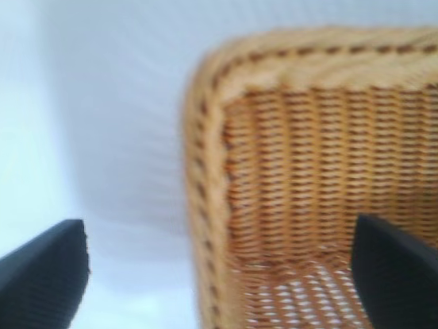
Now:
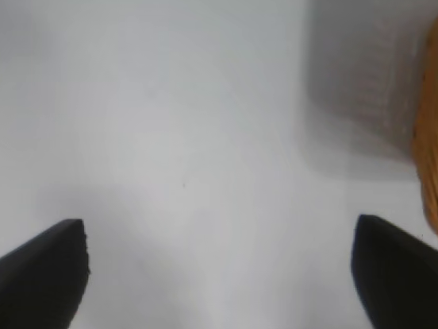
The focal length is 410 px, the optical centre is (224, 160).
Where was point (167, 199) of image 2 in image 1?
out of view
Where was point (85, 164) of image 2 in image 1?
out of view
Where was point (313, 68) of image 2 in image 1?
[85, 177]
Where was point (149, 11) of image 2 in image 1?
out of view
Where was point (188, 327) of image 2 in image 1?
out of view
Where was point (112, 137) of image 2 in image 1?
out of view
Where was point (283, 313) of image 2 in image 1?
out of view
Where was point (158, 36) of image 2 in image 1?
out of view
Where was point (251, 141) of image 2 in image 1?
hidden
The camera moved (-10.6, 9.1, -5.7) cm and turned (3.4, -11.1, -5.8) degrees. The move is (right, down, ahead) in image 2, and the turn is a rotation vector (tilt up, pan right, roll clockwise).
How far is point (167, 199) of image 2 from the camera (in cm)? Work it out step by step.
Same point in image 1: out of view, so can't triangulate
Depth ≈ 34.1 cm
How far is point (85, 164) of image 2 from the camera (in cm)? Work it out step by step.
Same point in image 1: out of view, so can't triangulate
Depth ≈ 33.1 cm
